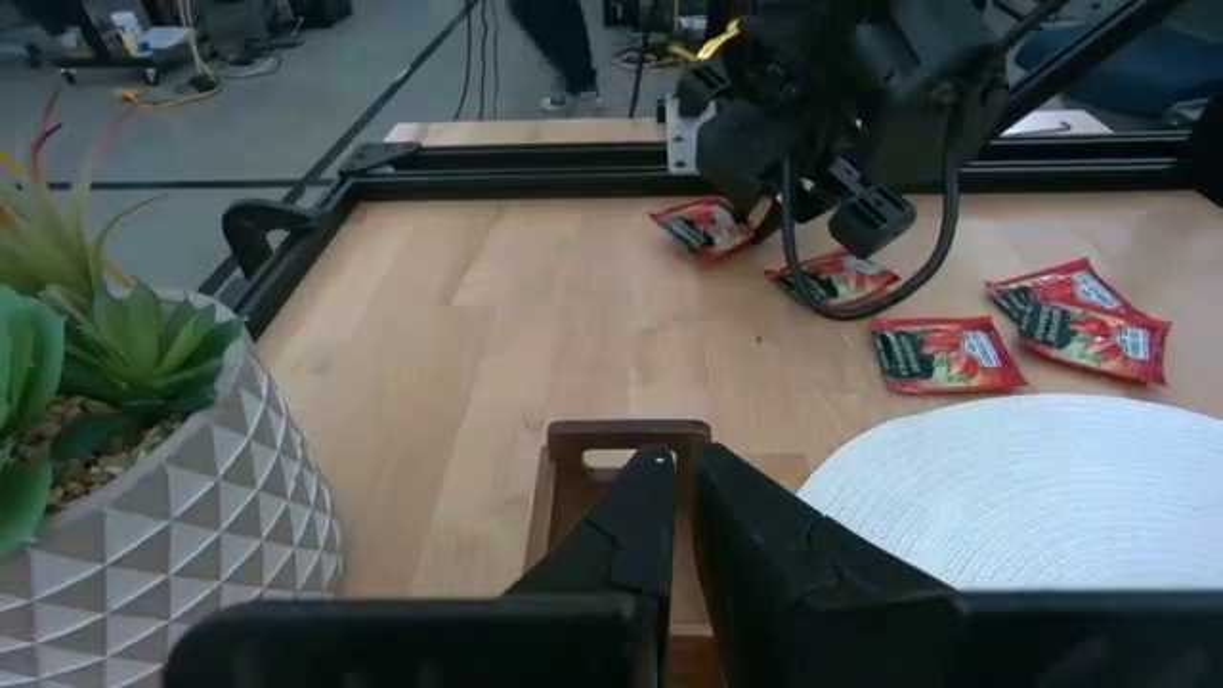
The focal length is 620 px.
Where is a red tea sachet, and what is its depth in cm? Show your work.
Pixel: (944, 354)
Edge pixels: (880, 357), (1008, 353)
Size in the image = √((1008 − 880)² + (357 − 353)²) = 128 px
Actual size ≈ 7.3 cm
Distance from the camera = focal length × actual size / size in the image = 620 × 7.3 / 128 = 35.4 cm
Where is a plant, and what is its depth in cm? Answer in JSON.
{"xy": [146, 350], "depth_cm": 19.9}
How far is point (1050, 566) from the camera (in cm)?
26.9
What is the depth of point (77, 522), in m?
0.164
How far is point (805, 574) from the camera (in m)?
0.061
